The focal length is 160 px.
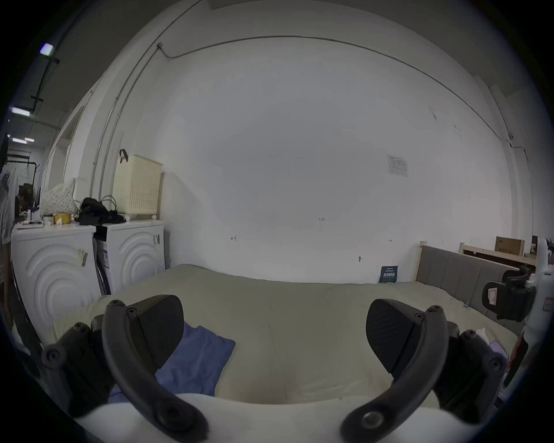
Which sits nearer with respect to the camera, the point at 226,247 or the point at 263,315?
the point at 263,315

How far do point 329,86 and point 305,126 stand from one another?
0.540 meters

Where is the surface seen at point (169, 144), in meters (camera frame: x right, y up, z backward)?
(-1.029, 0.746, -1.227)

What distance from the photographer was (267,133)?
45.65 inches

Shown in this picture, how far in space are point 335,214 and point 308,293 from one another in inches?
23.03

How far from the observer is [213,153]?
1196 millimetres

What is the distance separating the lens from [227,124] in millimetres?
1178

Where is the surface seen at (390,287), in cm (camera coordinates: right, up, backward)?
(84.1, -48.9, -96.6)

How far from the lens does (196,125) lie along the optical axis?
119.9cm

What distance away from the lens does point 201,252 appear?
48.37 inches

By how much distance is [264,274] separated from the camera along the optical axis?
3.900ft

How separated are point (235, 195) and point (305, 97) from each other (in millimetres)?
1027

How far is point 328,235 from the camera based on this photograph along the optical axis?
1154mm

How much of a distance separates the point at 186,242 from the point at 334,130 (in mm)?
1523

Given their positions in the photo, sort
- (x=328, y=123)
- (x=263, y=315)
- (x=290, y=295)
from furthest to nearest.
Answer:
1. (x=328, y=123)
2. (x=290, y=295)
3. (x=263, y=315)

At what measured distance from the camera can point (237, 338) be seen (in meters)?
0.484

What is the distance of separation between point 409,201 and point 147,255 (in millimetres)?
2117

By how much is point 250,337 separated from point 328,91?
1.789 m

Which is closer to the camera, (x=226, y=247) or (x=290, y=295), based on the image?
(x=290, y=295)

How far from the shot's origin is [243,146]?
3.858ft

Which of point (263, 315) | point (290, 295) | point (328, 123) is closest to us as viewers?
point (263, 315)

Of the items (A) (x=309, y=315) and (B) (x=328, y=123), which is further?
(B) (x=328, y=123)

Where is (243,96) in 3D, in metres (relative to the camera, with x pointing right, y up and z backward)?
(-0.297, 1.117, -1.156)
